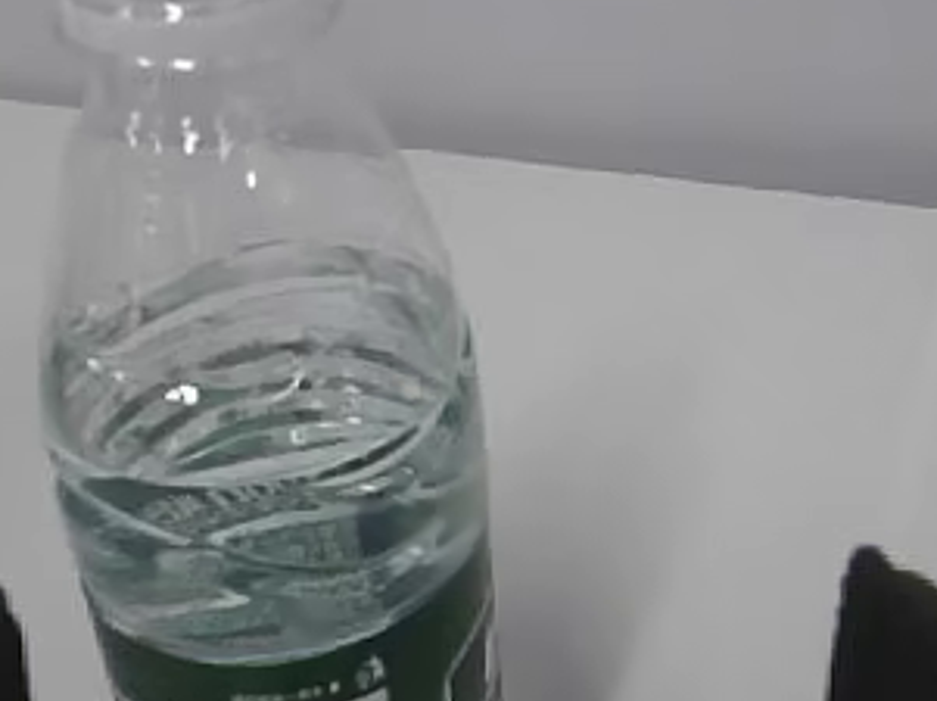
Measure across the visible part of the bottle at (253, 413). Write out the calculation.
Physical span ≈ 5.9 cm
Opposite edges: (47, 440), (476, 386)
Apparent span = √((476 - 47)² + (440 - 386)²) = 432 px
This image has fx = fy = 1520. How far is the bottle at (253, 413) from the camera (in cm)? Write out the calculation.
Distance = focal length × physical span / apparent span = 1520 × 5.9 / 432 = 20.8 cm
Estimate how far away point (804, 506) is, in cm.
34.7
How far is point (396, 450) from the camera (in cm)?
20.2
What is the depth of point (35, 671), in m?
0.319
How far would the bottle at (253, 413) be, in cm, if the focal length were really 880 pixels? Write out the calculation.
Distance = focal length × physical span / apparent span = 880 × 5.9 / 432 = 12.0 cm
